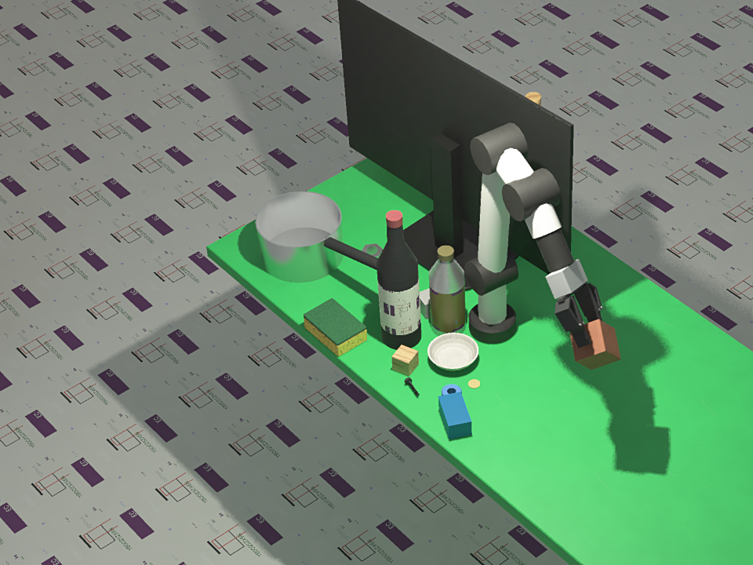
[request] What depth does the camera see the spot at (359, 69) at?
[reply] ~12 ft
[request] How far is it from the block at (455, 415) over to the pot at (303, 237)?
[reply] ~2 ft
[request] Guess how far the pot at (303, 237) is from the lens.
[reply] ~12 ft
